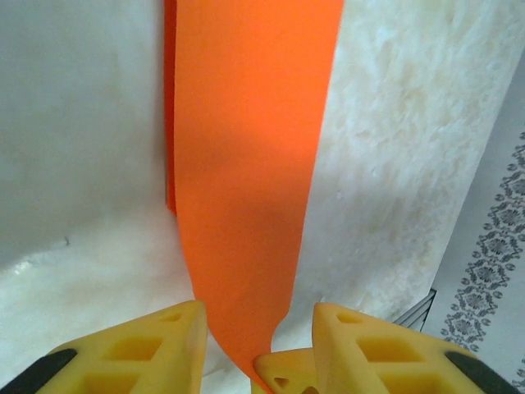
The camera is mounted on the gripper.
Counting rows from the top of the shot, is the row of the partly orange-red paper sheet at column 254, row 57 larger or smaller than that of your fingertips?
Smaller
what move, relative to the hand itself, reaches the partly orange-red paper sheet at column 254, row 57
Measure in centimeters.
Left 0.2 centimetres, then up 6.6 centimetres, then forward 7.8 centimetres
